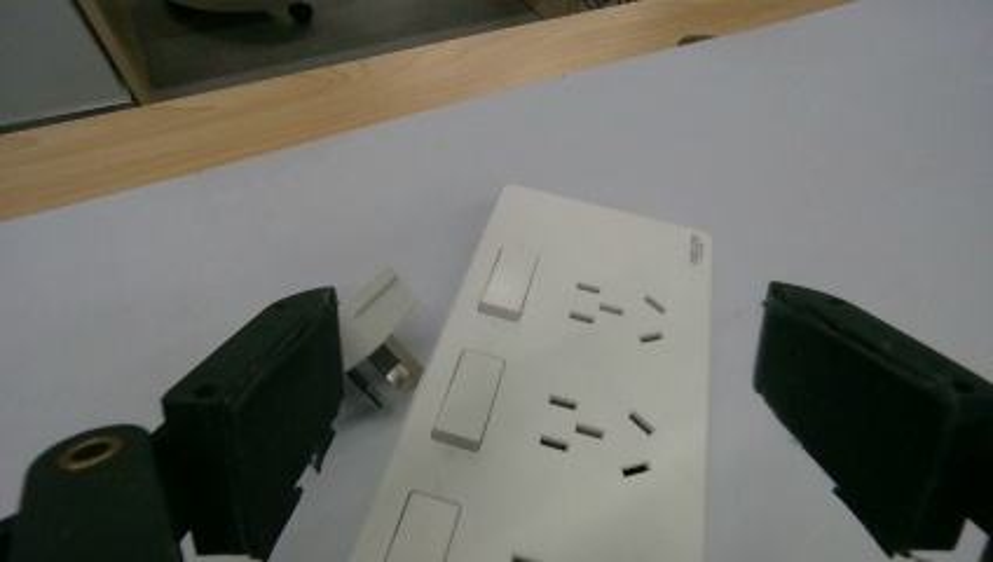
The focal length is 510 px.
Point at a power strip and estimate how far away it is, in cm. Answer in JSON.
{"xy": [546, 471], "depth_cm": 13.7}
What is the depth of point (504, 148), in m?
0.256
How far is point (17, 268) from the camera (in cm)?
19.4
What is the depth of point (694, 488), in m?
0.138
